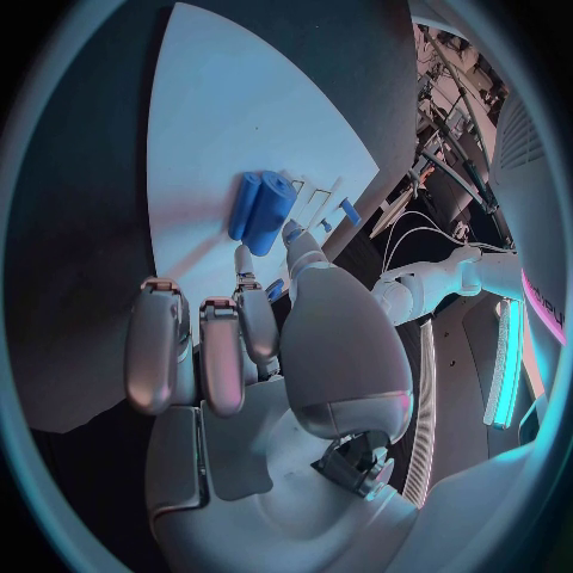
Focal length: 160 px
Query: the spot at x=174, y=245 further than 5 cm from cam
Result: yes
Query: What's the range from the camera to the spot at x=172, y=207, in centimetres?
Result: Depth: 8.7 cm.
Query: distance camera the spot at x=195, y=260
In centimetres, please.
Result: Close to 14.0 cm.
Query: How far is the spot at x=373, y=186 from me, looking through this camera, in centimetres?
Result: Roughly 34.3 cm from the viewpoint.
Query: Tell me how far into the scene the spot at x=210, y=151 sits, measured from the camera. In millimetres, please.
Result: About 79 mm from the camera.
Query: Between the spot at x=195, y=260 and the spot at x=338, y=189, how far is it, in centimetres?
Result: About 20.7 cm, straight-line.
